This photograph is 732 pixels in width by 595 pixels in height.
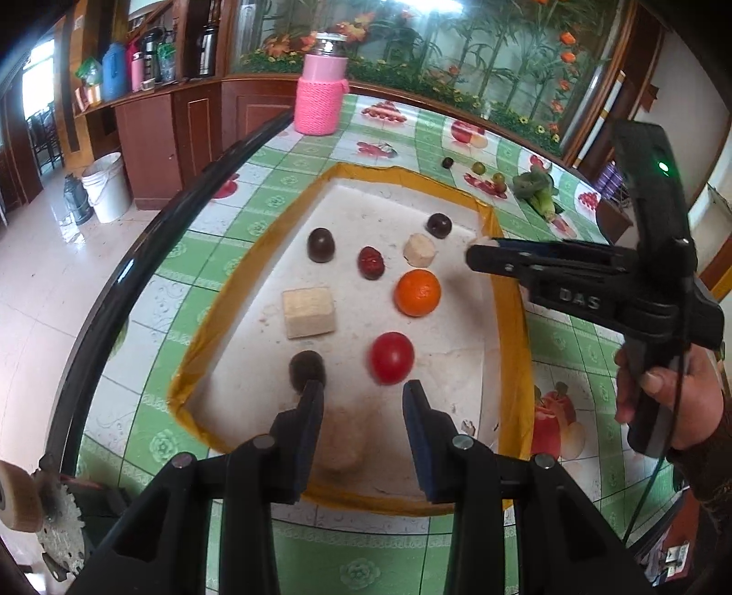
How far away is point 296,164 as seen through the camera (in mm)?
325

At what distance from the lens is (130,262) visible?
18.1 centimetres

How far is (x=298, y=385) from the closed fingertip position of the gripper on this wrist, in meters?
0.044

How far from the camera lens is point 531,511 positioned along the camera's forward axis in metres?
0.051

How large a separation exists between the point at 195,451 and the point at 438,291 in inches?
7.80

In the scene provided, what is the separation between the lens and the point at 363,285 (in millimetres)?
224

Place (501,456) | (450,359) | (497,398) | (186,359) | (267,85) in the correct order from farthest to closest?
(267,85) > (450,359) > (497,398) > (186,359) > (501,456)

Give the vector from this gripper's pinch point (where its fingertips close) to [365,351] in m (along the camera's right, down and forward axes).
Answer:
(0.003, -0.010, 0.060)

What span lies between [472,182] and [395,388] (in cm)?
39.4

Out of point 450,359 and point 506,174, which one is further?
point 506,174

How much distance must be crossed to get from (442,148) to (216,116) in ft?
3.860

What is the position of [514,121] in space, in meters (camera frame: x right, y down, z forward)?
(0.758, -0.960, 0.994)

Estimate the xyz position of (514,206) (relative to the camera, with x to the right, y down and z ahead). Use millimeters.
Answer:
(262, -186, 404)

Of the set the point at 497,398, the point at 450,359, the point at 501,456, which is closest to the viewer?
the point at 501,456

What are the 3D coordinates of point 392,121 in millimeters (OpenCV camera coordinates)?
(66, -408, 489)

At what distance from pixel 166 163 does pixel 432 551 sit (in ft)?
5.413

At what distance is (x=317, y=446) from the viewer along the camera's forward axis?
148 millimetres

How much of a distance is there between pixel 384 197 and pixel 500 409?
0.253m

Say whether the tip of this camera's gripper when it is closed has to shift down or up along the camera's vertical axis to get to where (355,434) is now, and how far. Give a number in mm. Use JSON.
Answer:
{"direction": "down", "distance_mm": 36}

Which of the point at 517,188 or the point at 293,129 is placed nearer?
the point at 293,129

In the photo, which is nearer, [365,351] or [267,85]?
[365,351]

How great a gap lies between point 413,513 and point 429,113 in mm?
657

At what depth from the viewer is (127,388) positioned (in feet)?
0.442

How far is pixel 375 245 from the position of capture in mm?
257

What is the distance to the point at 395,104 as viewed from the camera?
47.5cm

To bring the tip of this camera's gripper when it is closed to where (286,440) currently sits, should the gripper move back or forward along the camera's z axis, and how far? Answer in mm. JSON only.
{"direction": "back", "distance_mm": 50}

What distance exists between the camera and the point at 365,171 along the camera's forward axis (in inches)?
11.19
